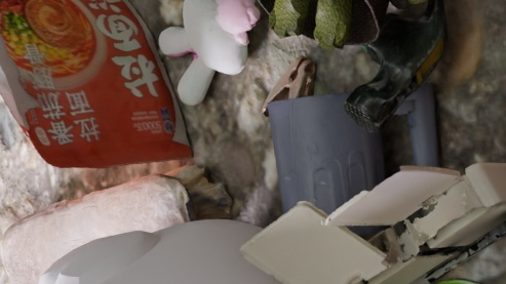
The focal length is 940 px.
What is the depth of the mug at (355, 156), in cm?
69.8
